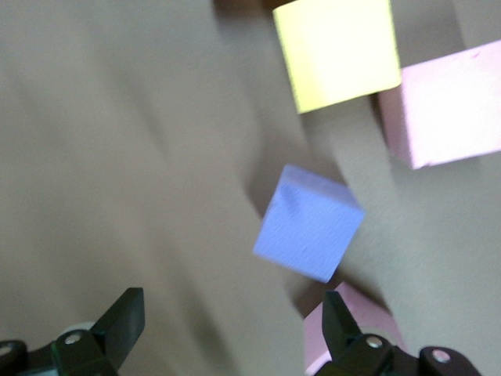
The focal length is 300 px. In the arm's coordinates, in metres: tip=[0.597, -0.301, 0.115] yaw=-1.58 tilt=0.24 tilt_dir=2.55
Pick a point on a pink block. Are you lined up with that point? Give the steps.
Pink block: at (442, 117)
Where the gripper would land: (258, 222)
Offset right in the picture ≈ 0.117 m
Offset up in the picture ≈ 0.096 m
Picture right, in the arm's axes = (cos(yaw), sin(yaw)) = (cos(-1.58), sin(-1.58)) = (-0.009, -1.000)
Picture up, in the arm's axes = (-sin(yaw), cos(yaw)) = (1.000, -0.009)
Move = offset right × picture right + offset up × picture up = 0.117 × (-0.009, -1.000) + 0.096 × (1.000, -0.009) = (0.095, -0.118) m
Target = tip + move = (0.597, -0.301) + (0.095, -0.118) = (0.692, -0.419) m
Length of the move = √(0.095² + (-0.118)²) = 0.151 m
Lined up (within 0.02 m)? 0.151 ≥ 0.02, so no
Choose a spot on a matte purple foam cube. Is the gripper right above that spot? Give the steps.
Matte purple foam cube: at (314, 215)
Where the gripper would land: (258, 222)
Offset right in the picture ≈ 0.045 m
Offset up in the picture ≈ 0.031 m
Picture right, in the arm's axes = (cos(yaw), sin(yaw)) = (cos(-1.58), sin(-1.58)) = (-0.009, -1.000)
Picture up, in the arm's axes = (-sin(yaw), cos(yaw)) = (1.000, -0.009)
Move = offset right × picture right + offset up × picture up = 0.045 × (-0.009, -1.000) + 0.031 × (1.000, -0.009) = (0.031, -0.045) m
Target = tip + move = (0.597, -0.301) + (0.031, -0.045) = (0.628, -0.346) m
Length of the move = √(0.031² + (-0.045)²) = 0.055 m
Lined up (within 0.02 m)? 0.055 ≥ 0.02, so no
